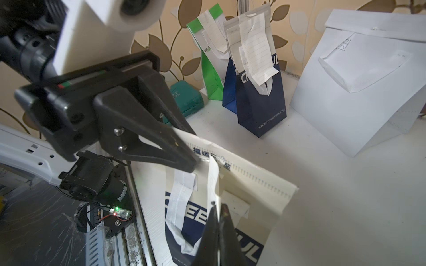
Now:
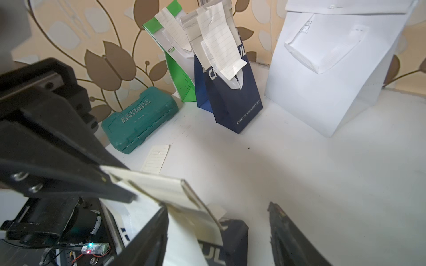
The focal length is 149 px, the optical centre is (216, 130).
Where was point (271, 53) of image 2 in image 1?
[302, 65]
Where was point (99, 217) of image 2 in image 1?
[125, 187]
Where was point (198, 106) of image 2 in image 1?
[223, 105]
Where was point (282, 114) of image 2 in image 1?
[305, 127]
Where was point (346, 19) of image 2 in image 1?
[389, 43]
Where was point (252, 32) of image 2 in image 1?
[286, 41]
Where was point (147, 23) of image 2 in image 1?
[190, 23]
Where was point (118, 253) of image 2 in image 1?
[138, 221]
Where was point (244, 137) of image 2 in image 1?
[264, 142]
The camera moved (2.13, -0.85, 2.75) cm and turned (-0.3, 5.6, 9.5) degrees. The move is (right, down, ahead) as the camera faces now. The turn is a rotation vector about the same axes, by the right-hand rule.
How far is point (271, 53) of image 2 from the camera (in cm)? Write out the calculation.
Same point in image 1: (302, 65)
Lens distortion: small, but non-square pixels can throw off triangulation
Depth ≈ 59.9 cm
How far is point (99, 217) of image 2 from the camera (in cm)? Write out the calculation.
Same point in image 1: (125, 187)
Lens distortion: small, but non-square pixels can throw off triangulation
Depth ≈ 36.6 cm
